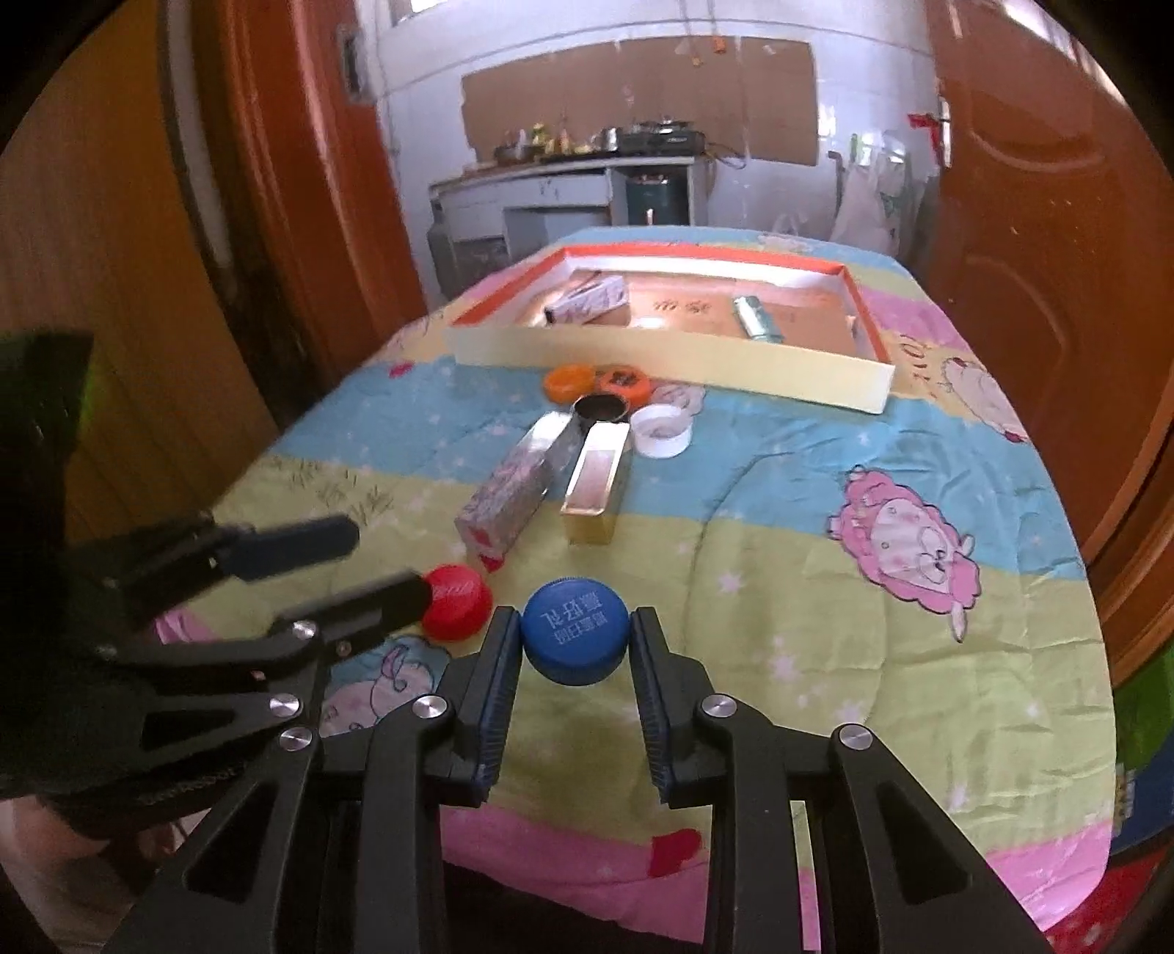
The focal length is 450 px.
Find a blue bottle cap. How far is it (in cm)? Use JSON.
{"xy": [577, 624], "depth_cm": 11.3}
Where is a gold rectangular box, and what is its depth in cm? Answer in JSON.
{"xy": [605, 461], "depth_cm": 19.6}
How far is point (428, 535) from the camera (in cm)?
20.2
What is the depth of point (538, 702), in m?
0.139
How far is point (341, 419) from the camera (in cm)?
29.1
